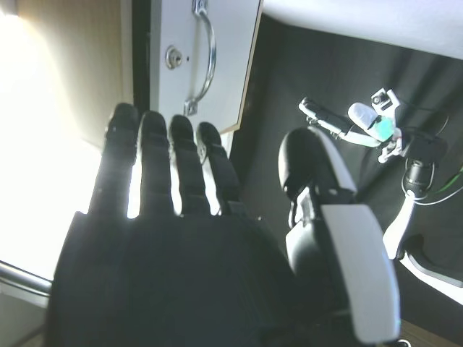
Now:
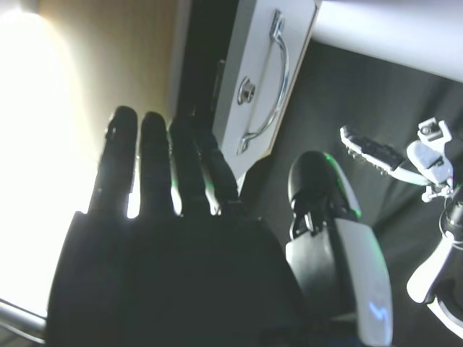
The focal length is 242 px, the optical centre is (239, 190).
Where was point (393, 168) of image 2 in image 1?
[345, 133]
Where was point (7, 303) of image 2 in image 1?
[13, 266]
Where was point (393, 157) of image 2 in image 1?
[344, 122]
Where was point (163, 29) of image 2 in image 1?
[113, 18]
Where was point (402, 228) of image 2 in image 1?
[379, 198]
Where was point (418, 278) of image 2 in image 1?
[389, 238]
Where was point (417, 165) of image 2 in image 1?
[361, 126]
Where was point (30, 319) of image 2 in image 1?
[34, 278]
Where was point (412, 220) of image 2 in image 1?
[387, 189]
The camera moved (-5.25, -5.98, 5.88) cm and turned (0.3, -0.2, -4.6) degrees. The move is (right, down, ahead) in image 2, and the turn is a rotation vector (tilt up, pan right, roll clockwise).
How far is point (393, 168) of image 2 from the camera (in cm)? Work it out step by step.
In image 1: (345, 133)
Lens distortion: small
With the camera's turn undone = (345, 133) rotated by (-0.3, 0.2, 4.6) degrees = (350, 143)
Shift in x = 350 - 393 = -43 px
Pixels from centre = 350 - 239 = 111 px
Depth = (focal length * move right - pixels from centre * move ahead) / shift = (242 * (-5.25) - 111 * 5.88) / (-43) = (-1270.5 - 652.68) / (-43) = -1923.18 / (-43) = 44.7 cm
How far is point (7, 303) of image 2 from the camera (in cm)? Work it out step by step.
In image 1: (13, 266)
Lens distortion: too large to triangulate
Depth by eye: about 30.8 cm
